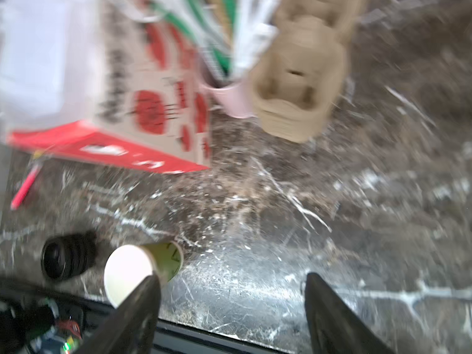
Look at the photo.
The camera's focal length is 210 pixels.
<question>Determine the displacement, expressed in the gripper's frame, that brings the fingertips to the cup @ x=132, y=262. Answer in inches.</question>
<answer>5.9 in left, 6.5 in down, 6.0 in forward.</answer>
